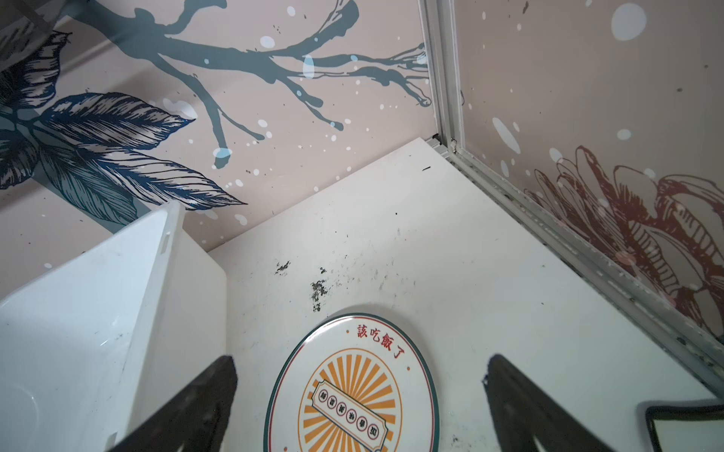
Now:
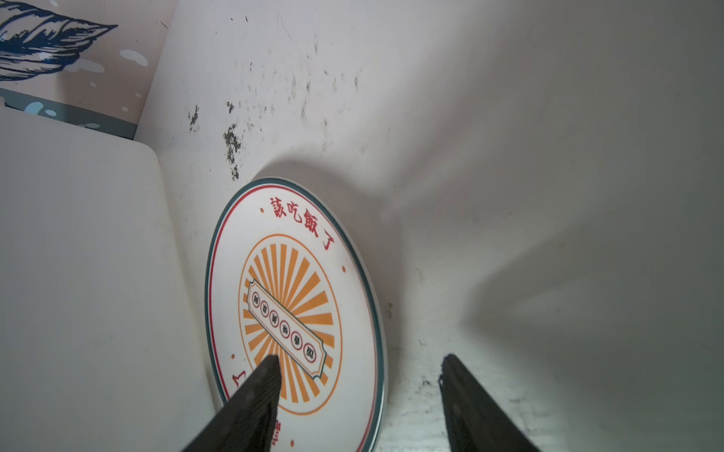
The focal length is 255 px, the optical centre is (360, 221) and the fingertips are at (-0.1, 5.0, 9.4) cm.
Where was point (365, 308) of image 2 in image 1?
[423, 391]
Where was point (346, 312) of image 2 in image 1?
[407, 397]
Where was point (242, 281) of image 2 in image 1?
[310, 381]
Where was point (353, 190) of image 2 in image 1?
[413, 329]
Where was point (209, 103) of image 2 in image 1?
[303, 263]
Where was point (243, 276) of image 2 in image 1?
[312, 378]
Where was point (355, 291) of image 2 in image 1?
[417, 382]
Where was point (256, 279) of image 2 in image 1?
[327, 379]
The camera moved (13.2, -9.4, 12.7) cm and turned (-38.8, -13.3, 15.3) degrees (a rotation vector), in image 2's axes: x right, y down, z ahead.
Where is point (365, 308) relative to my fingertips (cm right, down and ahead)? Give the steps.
Match in image 1: (423, 391)
Lens distortion: small, but non-square pixels can throw off triangulation
Depth by eye ≈ 12.8 cm
Right of the camera ≈ 0.3 cm
Down from the camera ≈ 4.1 cm
From the fingertips = (right, down, depth) − fingertips = (0.3, 4.1, 12.8) − (-0.1, 5.0, 9.4) = (0.4, -0.9, 3.4) cm
Between the fingers? no
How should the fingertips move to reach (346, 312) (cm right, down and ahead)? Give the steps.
Match in image 1: (407, 397)
Lens distortion: small
Without the rotation = (407, 397) rotated by (38.8, 13.3, -15.3) degrees = (479, 185)
Parallax in x = 479 − 346 = 133 px
Pixels from centre = 479 − 360 = 119 px
Depth = (focal length × move right − pixels from centre × move ahead) / parallax = (255 × 13.2 − 119 × 12.7) / 133 = (3366 − 1511.3) / 133 = 1854.7 / 133 = 13.9 cm
Right of the camera ≈ -0.8 cm
Down from the camera ≈ 4.7 cm
From the fingertips = (right, down, depth) − fingertips = (-0.8, 4.7, 13.9) − (-0.1, 5.0, 9.4) = (-0.7, -0.3, 4.5) cm
Between the fingers? no
